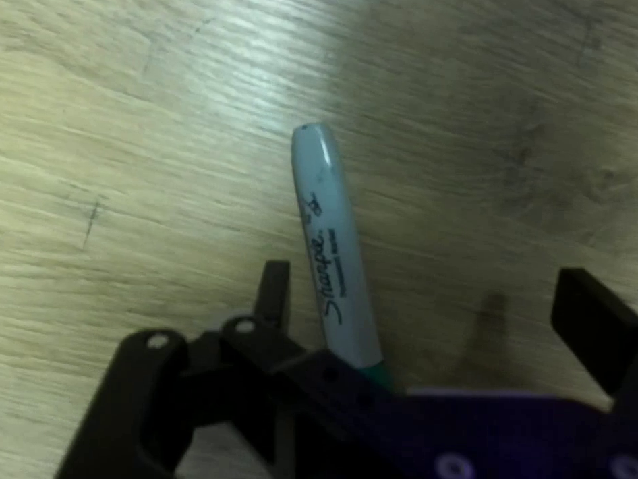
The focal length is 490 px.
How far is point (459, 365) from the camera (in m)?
0.203
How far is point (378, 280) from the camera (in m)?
0.197
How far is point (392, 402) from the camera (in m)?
0.085
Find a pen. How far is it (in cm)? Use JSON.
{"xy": [317, 166], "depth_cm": 18.1}
